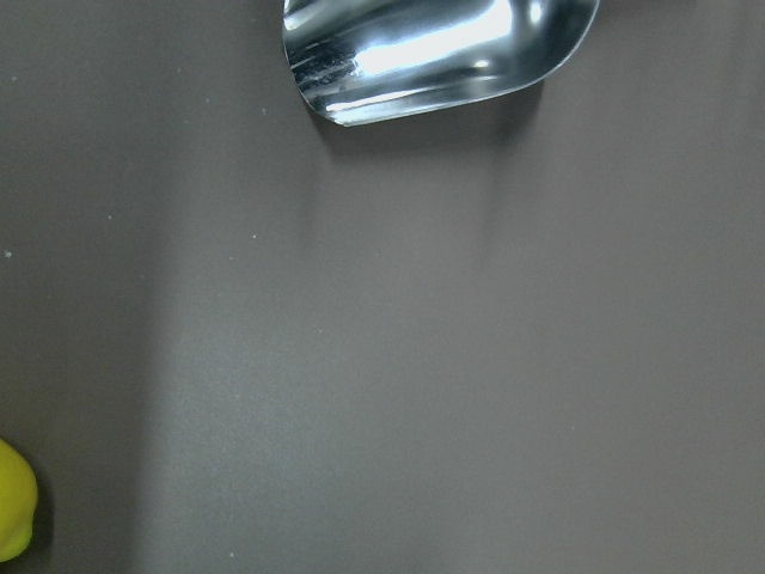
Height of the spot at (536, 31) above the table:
2.9 cm.
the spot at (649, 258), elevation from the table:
0.0 cm.
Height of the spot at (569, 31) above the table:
3.5 cm.
